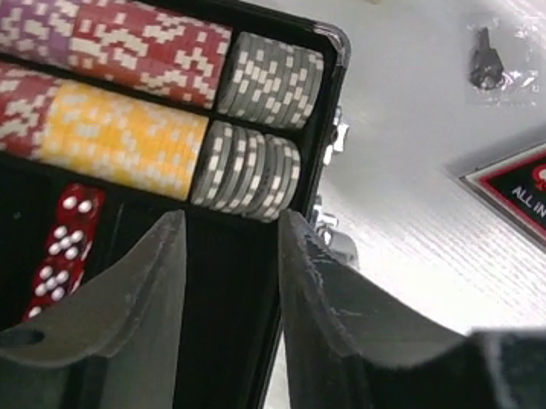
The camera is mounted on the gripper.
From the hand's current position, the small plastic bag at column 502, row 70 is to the right.
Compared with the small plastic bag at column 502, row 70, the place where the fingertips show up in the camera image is lower.
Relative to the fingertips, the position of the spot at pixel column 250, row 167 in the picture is higher.
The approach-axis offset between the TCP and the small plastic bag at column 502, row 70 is 0.156 m.
